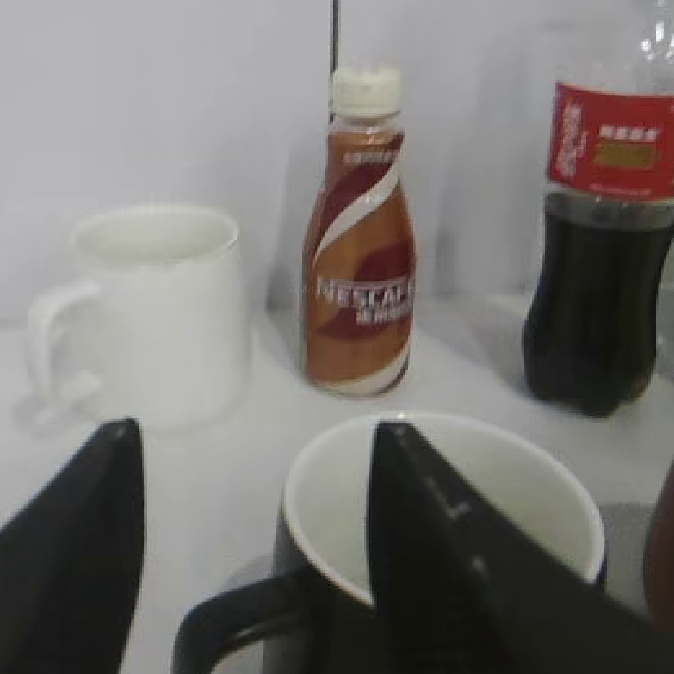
Relative to the gripper, how far over to the left or right is the black cup near (327, 627)?
=> Right 19 millimeters.
What's the distance to the black cup near (327, 627) from the camera position?
=> 193 millimeters.
As seen by the hand camera, should the hand move up or down to line up on the black cup near (327, 627)?
=> Down.
